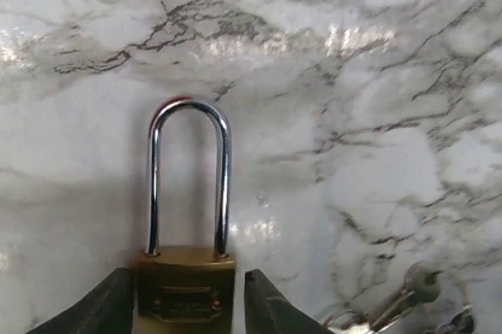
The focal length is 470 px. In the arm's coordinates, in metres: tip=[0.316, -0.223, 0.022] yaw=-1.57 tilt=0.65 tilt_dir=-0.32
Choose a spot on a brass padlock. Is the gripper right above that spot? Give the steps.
Brass padlock: at (185, 283)
Going straight down, the gripper lands at: (188, 279)
Error right in the picture ~ -0.001 m
Error up in the picture ~ -0.001 m
Picture right, in the arm's axes = (cos(yaw), sin(yaw)) = (cos(-1.57), sin(-1.57)) = (0.001, -1.000)
Picture up, in the arm's axes = (-sin(yaw), cos(yaw)) = (1.000, 0.001)
Move = error right * picture right + error up * picture up = -0.001 * (0.001, -1.000) + (-0.001) * (1.000, 0.001) = (-0.001, 0.001) m
Target = tip + move = (0.316, -0.223) + (-0.001, 0.001) = (0.315, -0.222) m
Distance to move = sqrt((-0.001)**2 + 0.001**2) = 0.001 m
Lined up (within 0.02 m)? 0.001 < 0.02, so yes
